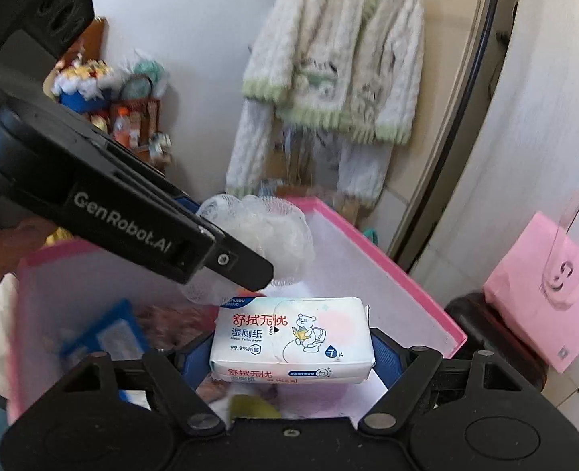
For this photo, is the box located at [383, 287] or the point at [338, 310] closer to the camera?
point at [338, 310]

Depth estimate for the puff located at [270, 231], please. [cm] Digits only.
15.4

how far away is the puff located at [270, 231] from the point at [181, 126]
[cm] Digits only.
131.4

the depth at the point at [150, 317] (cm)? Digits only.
23.6

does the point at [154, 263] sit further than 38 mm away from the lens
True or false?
true

